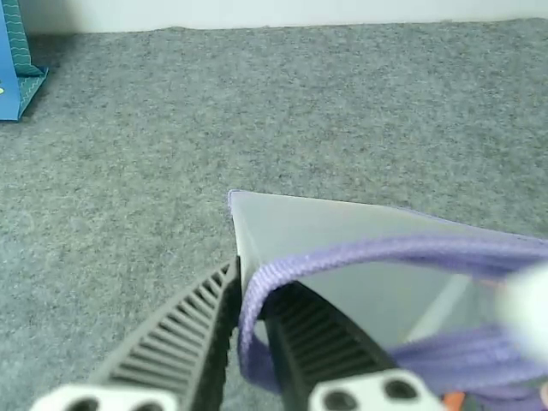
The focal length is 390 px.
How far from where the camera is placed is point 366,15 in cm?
45.4

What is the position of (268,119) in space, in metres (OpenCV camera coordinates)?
(-0.004, -0.083, 0.371)

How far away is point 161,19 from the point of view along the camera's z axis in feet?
1.46

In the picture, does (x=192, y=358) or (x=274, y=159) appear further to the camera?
(x=274, y=159)

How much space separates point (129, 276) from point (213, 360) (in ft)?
0.71

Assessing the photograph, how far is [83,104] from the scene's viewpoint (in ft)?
1.26

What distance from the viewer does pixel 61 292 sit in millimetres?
277

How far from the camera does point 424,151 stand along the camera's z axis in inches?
13.71

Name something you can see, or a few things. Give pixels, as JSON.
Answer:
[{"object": "pouch", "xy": [342, 247]}]

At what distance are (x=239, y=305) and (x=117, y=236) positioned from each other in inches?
8.49

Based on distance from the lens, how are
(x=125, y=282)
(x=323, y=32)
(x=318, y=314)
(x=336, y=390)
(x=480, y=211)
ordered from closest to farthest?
(x=336, y=390) → (x=318, y=314) → (x=125, y=282) → (x=480, y=211) → (x=323, y=32)

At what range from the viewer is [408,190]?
325 mm

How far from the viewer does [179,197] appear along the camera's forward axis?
32.2 cm

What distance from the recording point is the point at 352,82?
400 millimetres

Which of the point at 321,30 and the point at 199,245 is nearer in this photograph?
the point at 199,245

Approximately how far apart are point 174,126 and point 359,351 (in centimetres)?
32.1

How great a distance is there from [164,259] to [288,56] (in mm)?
264

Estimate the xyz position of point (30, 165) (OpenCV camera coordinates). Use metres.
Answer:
(-0.213, -0.035, 0.342)
